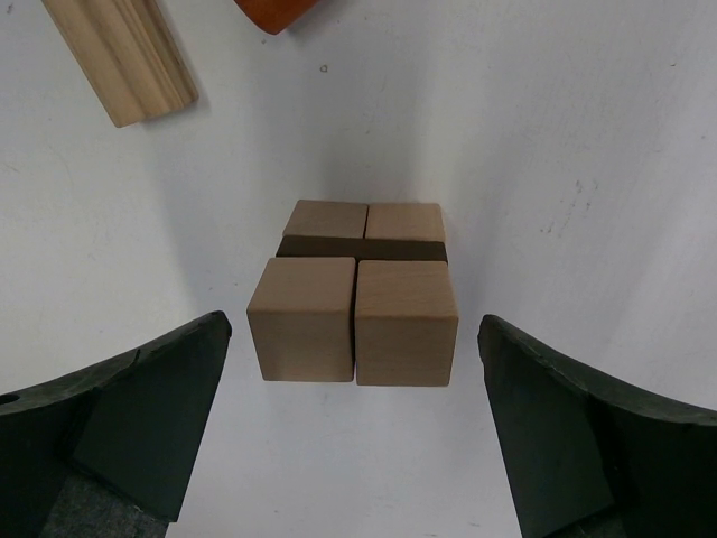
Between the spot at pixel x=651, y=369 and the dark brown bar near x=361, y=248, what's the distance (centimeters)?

18.2 cm.

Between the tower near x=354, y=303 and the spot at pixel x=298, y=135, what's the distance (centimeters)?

7.8 cm.

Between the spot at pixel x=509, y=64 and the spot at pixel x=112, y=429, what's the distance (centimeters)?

15.9 cm.

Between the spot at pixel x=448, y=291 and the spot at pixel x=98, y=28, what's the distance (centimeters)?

14.3 cm.

